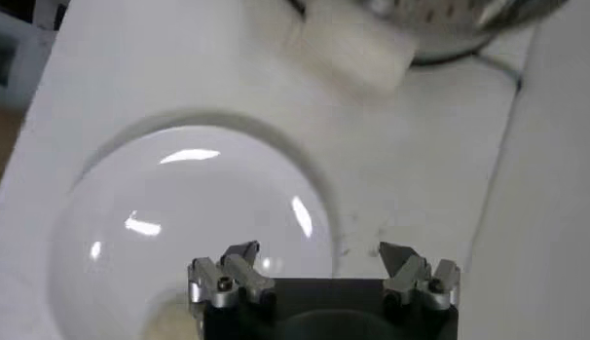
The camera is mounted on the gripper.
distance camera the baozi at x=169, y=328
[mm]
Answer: 375 mm.
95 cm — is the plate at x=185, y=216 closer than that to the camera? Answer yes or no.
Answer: Yes.
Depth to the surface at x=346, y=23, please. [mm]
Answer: 216 mm.
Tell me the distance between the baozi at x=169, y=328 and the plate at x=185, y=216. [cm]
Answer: 13.1 cm.
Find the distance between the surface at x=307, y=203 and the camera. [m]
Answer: 0.399 m.
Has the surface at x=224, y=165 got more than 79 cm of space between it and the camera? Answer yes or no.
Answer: No.
